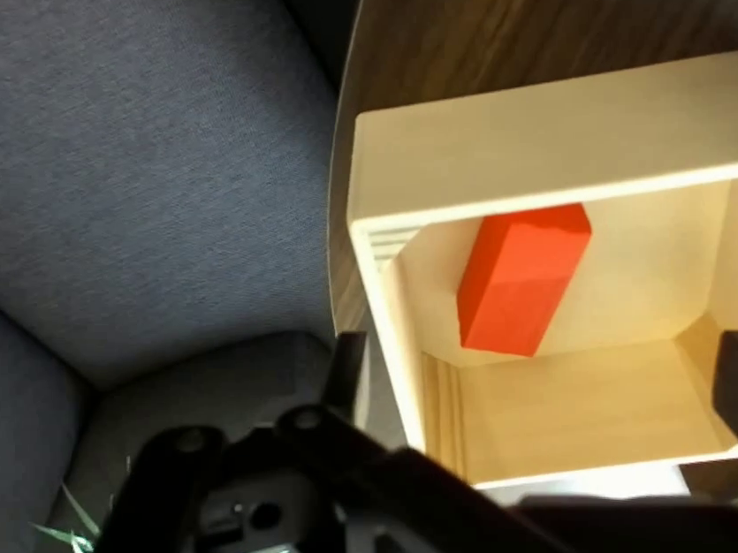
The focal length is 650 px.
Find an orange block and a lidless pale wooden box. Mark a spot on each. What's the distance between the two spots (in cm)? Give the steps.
Orange block: at (531, 242), depth ≈ 20.8 cm
Lidless pale wooden box: at (708, 156), depth ≈ 16.2 cm
Gap in the image plane ≈ 4.2 cm
Depth gap = 20.8 − 16.2 = 4.6 cm
Total distance = √(gap in the image plane² + depth gap²) = √(4.2² + 4.6²) = 6.2 cm
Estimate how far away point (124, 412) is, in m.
1.16
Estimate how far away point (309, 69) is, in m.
0.91
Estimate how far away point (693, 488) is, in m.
0.36
